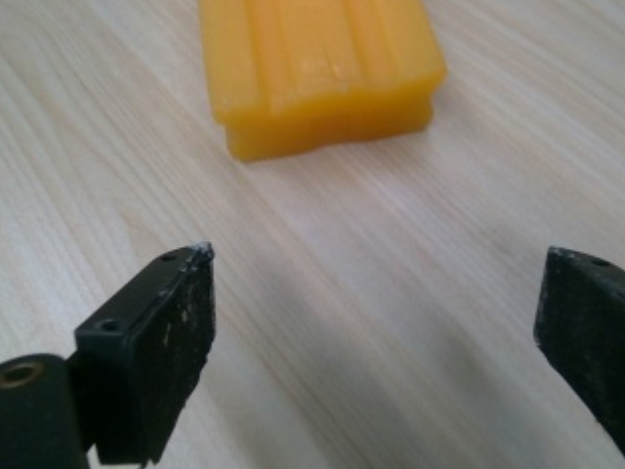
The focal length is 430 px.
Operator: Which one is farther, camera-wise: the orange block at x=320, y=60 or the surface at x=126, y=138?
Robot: the surface at x=126, y=138
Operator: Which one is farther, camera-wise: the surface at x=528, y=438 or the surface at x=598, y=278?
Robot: the surface at x=528, y=438
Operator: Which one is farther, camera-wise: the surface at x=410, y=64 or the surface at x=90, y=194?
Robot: the surface at x=90, y=194
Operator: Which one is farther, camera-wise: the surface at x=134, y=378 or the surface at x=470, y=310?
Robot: the surface at x=470, y=310
